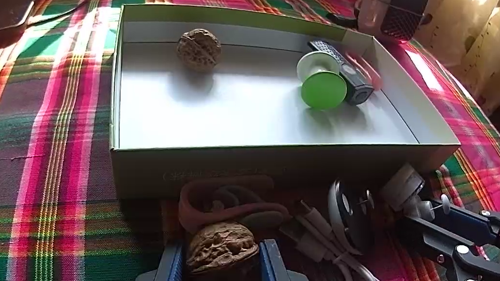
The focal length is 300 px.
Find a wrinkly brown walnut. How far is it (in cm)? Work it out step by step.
Position in the image: (197, 48)
Endpoints: (178, 42), (219, 56)
Size in the image = sqrt((219 - 178)^2 + (56 - 42)^2) = 43 px
Physical size ≈ 2.9 cm
Distance = focal length * physical size / size in the image = 300 * 2.9 / 43 = 20.2 cm
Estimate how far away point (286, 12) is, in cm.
32.7
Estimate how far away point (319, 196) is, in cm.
16.1
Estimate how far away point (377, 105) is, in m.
0.235
